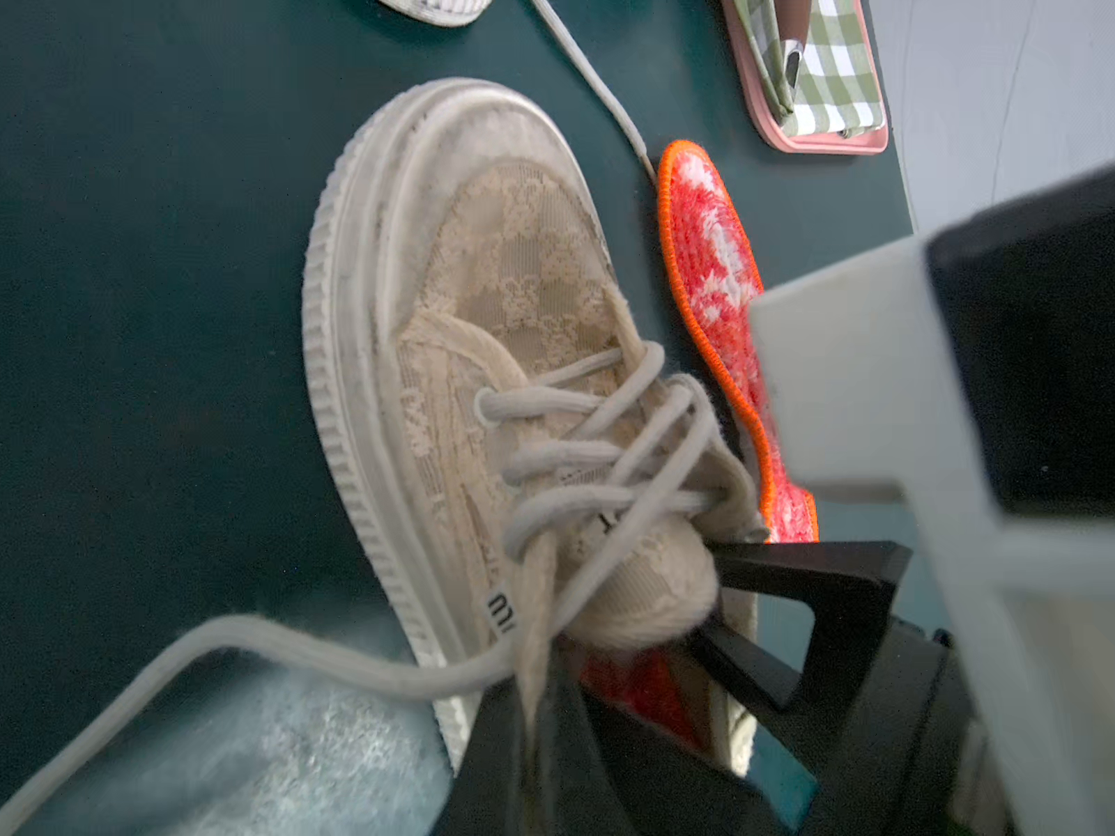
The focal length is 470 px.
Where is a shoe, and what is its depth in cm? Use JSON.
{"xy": [514, 448], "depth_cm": 11.5}
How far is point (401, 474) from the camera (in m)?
0.11
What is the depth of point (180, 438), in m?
0.12
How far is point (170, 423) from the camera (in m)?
0.12
